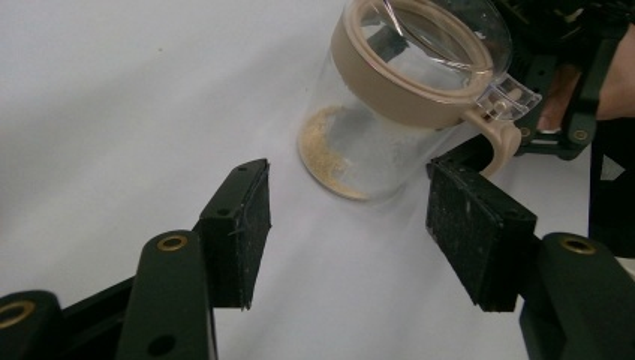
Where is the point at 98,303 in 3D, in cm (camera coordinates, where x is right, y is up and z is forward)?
(-4.3, -2.5, 6.4)

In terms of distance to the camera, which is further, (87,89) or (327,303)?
(87,89)

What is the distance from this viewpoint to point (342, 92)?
0.158m

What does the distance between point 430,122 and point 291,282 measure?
106 mm

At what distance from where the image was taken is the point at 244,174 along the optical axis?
95 mm

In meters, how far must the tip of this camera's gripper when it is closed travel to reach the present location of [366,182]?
0.085

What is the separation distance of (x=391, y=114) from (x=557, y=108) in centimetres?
12.0

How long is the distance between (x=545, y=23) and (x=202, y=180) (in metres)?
0.208

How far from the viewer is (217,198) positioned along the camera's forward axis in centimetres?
8.2

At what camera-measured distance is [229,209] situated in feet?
0.250

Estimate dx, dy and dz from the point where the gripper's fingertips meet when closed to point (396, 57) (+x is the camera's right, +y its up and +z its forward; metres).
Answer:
(0.025, 0.061, 0.031)

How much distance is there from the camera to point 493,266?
7.5 centimetres

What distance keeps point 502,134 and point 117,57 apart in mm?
235

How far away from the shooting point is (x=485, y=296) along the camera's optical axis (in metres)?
0.078

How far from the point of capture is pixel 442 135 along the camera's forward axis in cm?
16.5

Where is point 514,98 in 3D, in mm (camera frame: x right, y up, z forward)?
(94, 38, 152)

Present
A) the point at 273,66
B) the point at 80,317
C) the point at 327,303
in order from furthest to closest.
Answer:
the point at 273,66 → the point at 327,303 → the point at 80,317

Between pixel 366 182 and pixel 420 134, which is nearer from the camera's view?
pixel 420 134

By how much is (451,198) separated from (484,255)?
0.068ft

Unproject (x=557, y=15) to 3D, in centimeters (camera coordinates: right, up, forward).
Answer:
(12.8, 8.6, 17.0)

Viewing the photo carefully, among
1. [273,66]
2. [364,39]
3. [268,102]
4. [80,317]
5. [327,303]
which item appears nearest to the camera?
[80,317]

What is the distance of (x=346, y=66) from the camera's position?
147 millimetres

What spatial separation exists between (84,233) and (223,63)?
0.474ft

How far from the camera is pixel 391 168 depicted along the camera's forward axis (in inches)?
7.24

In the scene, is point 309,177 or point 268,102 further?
point 268,102

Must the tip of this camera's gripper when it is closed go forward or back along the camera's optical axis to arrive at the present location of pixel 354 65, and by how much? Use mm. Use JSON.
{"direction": "forward", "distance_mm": 30}

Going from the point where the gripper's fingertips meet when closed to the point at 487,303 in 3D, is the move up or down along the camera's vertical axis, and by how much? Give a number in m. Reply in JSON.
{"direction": "down", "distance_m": 0.024}
